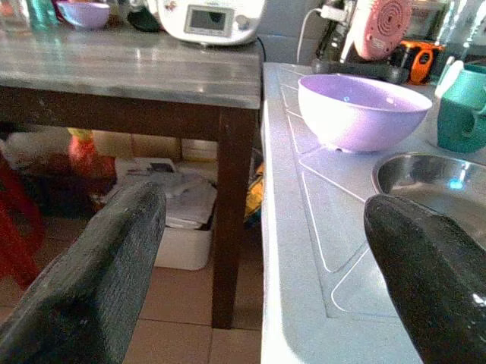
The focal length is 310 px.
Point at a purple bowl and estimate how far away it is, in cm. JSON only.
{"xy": [363, 109], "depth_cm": 28.4}
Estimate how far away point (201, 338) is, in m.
0.862
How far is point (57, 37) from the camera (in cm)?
75.4
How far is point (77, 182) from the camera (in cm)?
113.2
